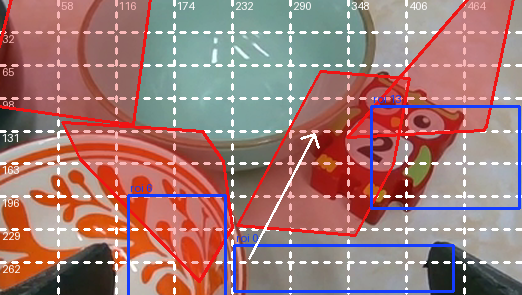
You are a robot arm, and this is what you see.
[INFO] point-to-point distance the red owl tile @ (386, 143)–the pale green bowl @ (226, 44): 9 centimeters.
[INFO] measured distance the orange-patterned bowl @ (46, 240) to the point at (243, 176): 9 centimeters.
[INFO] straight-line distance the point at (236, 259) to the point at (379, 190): 9 centimeters.
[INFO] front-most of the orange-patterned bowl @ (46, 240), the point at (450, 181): The orange-patterned bowl @ (46, 240).
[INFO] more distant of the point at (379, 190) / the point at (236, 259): The point at (379, 190).
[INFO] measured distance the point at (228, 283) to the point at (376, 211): 9 centimeters.
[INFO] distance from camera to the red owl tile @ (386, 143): 24 centimeters.
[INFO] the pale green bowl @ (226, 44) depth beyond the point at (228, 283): 9 centimeters.
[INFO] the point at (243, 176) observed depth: 26 centimeters.
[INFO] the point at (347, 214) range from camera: 24 centimeters.
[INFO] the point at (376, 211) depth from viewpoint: 23 centimeters.
